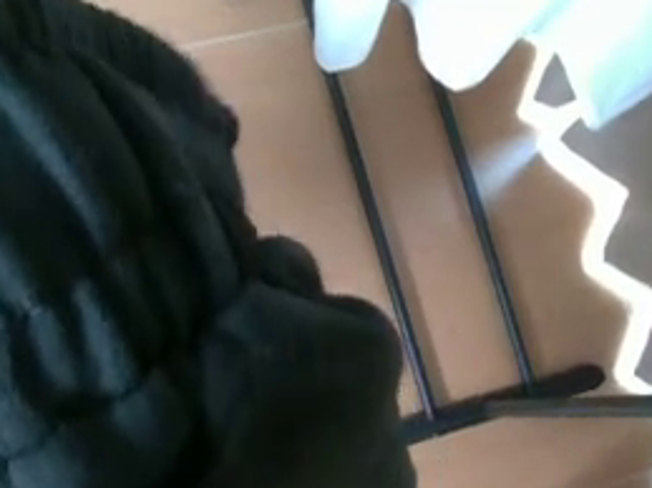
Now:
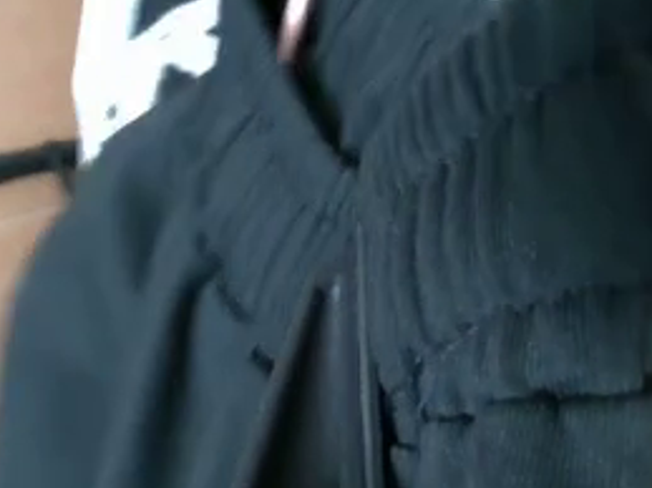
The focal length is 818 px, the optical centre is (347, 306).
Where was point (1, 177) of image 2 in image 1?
out of view
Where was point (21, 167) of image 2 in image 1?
out of view
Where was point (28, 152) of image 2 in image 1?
out of view
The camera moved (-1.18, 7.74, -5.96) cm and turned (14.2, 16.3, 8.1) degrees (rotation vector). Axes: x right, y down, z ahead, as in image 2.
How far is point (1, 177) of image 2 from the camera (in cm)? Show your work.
Same point in image 1: out of view, so can't triangulate
Depth ≈ 127.9 cm
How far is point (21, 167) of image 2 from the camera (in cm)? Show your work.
Same point in image 1: out of view, so can't triangulate
Depth ≈ 129.5 cm
